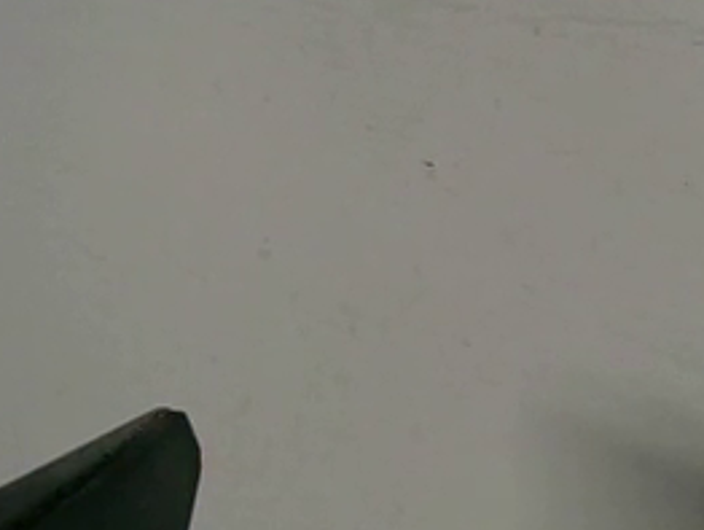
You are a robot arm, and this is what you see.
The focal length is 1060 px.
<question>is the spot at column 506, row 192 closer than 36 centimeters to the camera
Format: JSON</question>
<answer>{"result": true}</answer>
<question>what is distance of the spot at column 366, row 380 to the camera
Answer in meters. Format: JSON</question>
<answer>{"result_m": 0.297}</answer>
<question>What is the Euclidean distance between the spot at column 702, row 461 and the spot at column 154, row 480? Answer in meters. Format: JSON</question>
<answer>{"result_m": 0.133}</answer>
